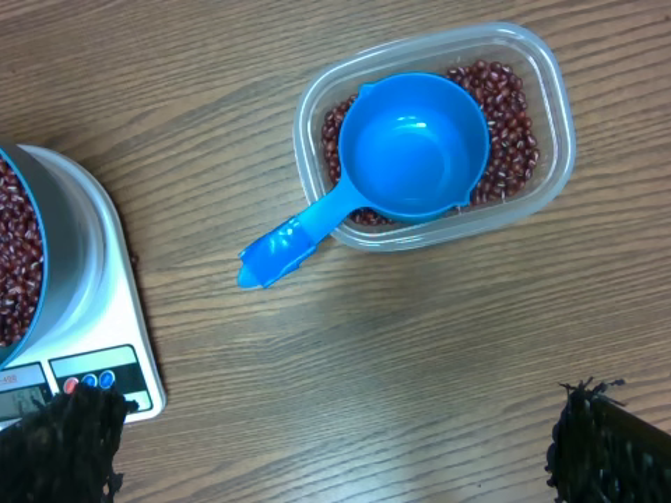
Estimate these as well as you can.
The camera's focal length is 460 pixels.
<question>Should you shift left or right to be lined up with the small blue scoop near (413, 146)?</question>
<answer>Right.</answer>
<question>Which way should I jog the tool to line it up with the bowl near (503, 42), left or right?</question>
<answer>Right.</answer>
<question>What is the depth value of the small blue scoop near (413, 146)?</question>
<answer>Approximately 306 mm.</answer>
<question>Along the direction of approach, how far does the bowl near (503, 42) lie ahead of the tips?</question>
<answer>Approximately 219 mm.</answer>
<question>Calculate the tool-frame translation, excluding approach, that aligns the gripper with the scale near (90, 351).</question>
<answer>189 mm to the left, then 137 mm down.</answer>
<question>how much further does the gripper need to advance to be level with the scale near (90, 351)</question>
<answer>Approximately 200 mm.</answer>
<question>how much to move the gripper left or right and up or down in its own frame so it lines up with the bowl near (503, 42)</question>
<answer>93 mm to the right, then 72 mm up.</answer>
